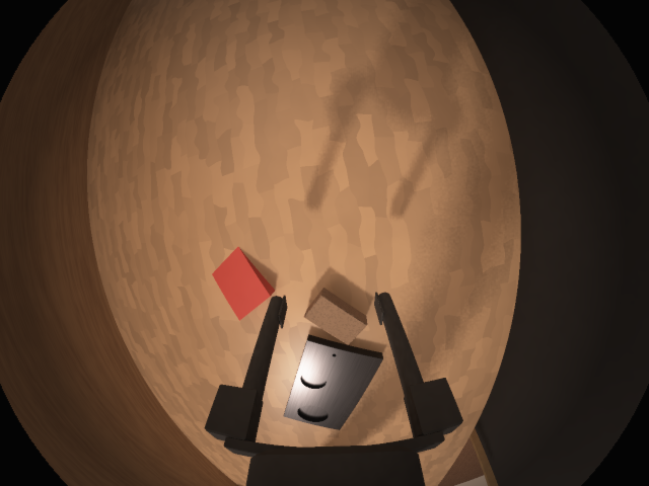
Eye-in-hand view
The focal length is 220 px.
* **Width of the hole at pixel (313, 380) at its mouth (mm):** 35
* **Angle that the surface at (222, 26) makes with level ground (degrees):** 0
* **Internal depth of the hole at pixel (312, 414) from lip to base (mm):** 8
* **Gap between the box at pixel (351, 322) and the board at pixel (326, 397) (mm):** 15
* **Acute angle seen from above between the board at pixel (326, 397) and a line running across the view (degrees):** 75
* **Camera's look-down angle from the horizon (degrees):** 78
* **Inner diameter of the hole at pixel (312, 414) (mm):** 49
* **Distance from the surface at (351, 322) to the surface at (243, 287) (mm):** 129
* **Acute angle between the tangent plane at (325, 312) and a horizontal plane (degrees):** 0
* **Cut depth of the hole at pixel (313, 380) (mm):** 5
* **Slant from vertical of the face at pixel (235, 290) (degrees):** 75
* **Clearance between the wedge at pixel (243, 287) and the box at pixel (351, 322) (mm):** 43
